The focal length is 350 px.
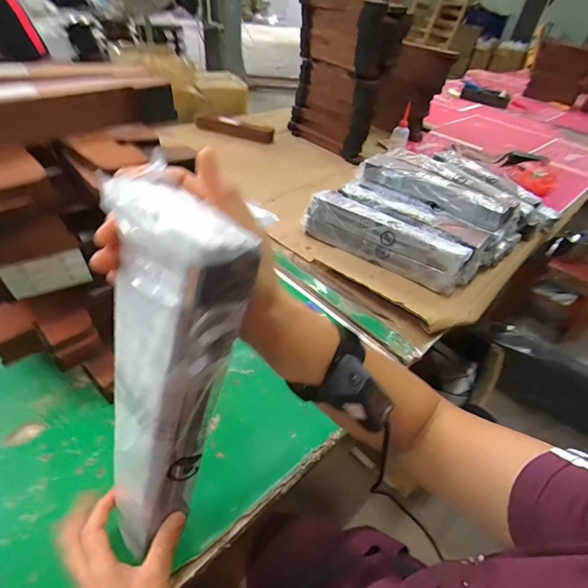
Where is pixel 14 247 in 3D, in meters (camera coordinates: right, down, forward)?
(-0.347, -0.057, 0.432)

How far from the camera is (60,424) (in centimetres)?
47.6

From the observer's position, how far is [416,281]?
774 mm

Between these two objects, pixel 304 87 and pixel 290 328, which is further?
pixel 304 87

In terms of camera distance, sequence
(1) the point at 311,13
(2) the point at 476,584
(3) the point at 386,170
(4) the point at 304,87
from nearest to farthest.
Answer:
1. (2) the point at 476,584
2. (3) the point at 386,170
3. (1) the point at 311,13
4. (4) the point at 304,87

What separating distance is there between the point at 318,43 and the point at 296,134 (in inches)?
13.39

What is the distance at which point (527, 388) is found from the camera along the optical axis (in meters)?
1.265

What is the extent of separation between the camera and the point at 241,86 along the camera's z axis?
1.493m

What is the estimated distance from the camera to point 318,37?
1.067 metres

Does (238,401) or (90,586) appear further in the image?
(238,401)

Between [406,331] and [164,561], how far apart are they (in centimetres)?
51.9

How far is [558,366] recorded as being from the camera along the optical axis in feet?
4.163

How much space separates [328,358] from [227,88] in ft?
5.064

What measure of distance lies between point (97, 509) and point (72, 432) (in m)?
0.177

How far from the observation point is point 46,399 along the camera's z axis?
0.500m

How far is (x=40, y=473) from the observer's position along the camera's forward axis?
16.83 inches

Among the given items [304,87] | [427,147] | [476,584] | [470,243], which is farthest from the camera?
[427,147]

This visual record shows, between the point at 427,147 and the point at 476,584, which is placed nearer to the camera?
the point at 476,584

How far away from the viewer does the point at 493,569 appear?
0.235 meters

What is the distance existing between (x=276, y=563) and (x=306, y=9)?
141.2cm

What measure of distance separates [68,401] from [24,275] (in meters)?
0.212

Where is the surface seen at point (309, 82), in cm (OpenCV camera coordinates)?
(5.3, -74.7, 123.1)

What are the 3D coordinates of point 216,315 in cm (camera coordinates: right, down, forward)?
(-4.7, 1.3, 21.1)
